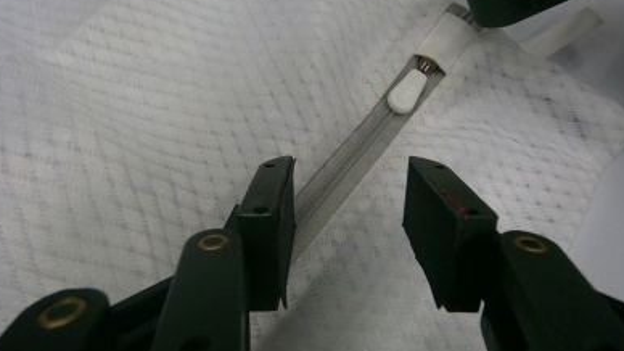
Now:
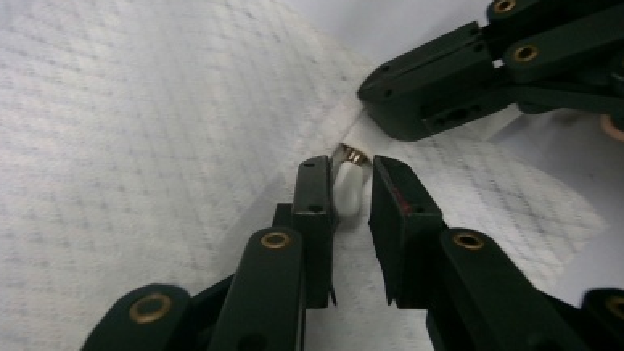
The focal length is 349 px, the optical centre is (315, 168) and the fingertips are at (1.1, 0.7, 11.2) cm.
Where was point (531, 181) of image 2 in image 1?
[577, 92]
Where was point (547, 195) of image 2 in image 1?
[593, 103]
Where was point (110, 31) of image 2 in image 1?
out of view
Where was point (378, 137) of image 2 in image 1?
[455, 42]
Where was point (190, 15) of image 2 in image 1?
out of view
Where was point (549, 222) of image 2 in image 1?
[591, 127]
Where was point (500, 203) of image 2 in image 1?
[549, 111]
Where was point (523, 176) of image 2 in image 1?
[570, 88]
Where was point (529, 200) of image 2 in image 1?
[576, 107]
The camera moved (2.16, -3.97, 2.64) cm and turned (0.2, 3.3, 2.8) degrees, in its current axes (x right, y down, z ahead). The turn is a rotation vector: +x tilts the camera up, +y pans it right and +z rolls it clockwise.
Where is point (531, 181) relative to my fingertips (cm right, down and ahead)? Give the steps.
Same point in image 1: (577, 92)
Lens distortion: small
With the camera's turn undone = (577, 92) rotated by (-0.2, -3.3, -2.8) degrees = (543, 85)
Shift in y = 85 - 181 = -96 px
Pixels from centre = 85 - 168 = -83 px
Depth = (focal length * move down - pixels from centre * move ahead) / shift = (349 * (-3.97) - (-83) * 2.64) / (-96) = (-1385.53 - (-219.12)) / (-96) = -1166.41 / (-96) = 12.2 cm
Right of the camera = (x - centre x) * depth / focal length = (531 - 315) * 12.2 / 349 = 7.6 cm
Down from the camera = (y - centre y) * depth / focal length = (181 - 168) * 12.2 / 349 = 0.5 cm
From the fingertips = (right, down, depth) - fingertips = (7.6, 0.5, 12.2) - (1.1, 0.7, 11.2) = (6.5, -0.2, 1.0) cm
Between the fingers? no
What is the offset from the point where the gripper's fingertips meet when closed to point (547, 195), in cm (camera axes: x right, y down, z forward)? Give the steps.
Same point in image 1: (593, 103)
Lens distortion: small
With the camera's turn undone = (593, 103) rotated by (-0.2, -3.3, -2.8) degrees = (558, 95)
Shift in y = 95 - 195 = -100 px
Pixels from centre = 95 - 168 = -73 px
Depth = (focal length * move down - pixels from centre * move ahead) / shift = (349 * (-3.97) - (-73) * 2.64) / (-100) = (-1385.53 - (-192.72)) / (-100) = -1192.81 / (-100) = 11.9 cm
Right of the camera = (x - centre x) * depth / focal length = (547 - 315) * 11.9 / 349 = 7.9 cm
Down from the camera = (y - centre y) * depth / focal length = (195 - 168) * 11.9 / 349 = 0.9 cm
From the fingertips = (right, down, depth) - fingertips = (7.9, 0.9, 11.9) - (1.1, 0.7, 11.2) = (6.8, 0.2, 0.7) cm
Between the fingers? no
